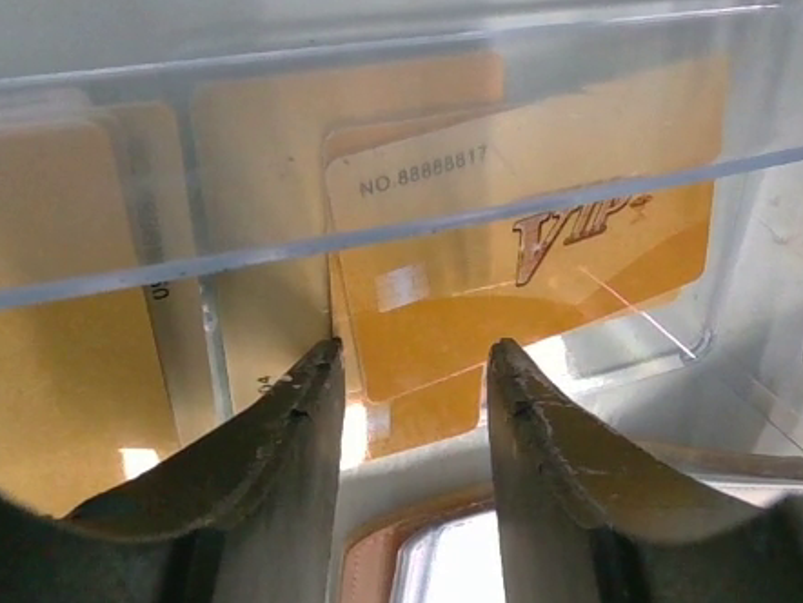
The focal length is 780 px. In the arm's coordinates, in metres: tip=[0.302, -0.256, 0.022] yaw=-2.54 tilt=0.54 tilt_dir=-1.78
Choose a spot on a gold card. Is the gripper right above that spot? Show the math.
Gold card: pixel (520, 276)
Where the gripper would land: (403, 345)
Offset right in the image ≈ 0.025 m
Offset up in the image ≈ 0.010 m
Image right, in the arm's axes = (cos(yaw), sin(yaw)) = (cos(-2.54), sin(-2.54)) = (-0.824, -0.566)
Image up, in the arm's axes = (-sin(yaw), cos(yaw)) = (0.566, -0.824)
Move = offset right × image right + offset up × image up = 0.025 × (-0.824, -0.566) + 0.010 × (0.566, -0.824) = (-0.015, -0.022) m
Target = tip + move = (0.302, -0.256) + (-0.015, -0.022) = (0.287, -0.278) m
Length of the move = √((-0.015)² + (-0.022)²) = 0.027 m
Lined up (within 0.02 m)? 0.027 ≥ 0.02, so no
